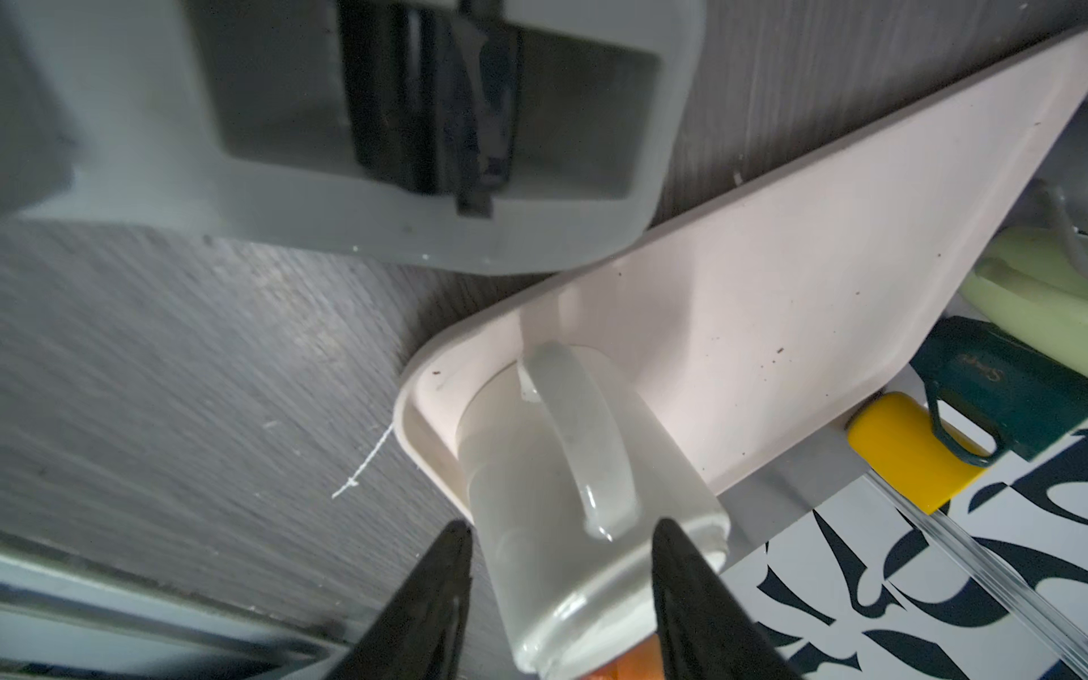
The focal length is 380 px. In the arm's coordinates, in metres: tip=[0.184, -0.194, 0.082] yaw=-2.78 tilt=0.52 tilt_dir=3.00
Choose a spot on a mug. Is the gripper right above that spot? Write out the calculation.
Mug: pixel (547, 519)
Going straight down, the gripper lands at: (474, 362)
Offset right in the picture ≈ 0.003 m
Offset up in the picture ≈ -0.012 m
Picture right, in the arm's axes = (cos(yaw), sin(yaw)) = (cos(-2.78), sin(-2.78)) = (-0.935, -0.354)
Picture up, in the arm's axes = (-sin(yaw), cos(yaw)) = (0.354, -0.935)
Move = offset right · picture right + offset up · picture up = 0.003 · (-0.935, -0.354) + (-0.012) · (0.354, -0.935) = (-0.007, 0.010) m
Goal = tip + move = (0.184, -0.194) + (-0.007, 0.010) = (0.177, -0.184) m
Distance to move = √((-0.007)² + 0.010²) = 0.012 m
Lined up (within 0.02 m)? 0.012 < 0.02, so yes
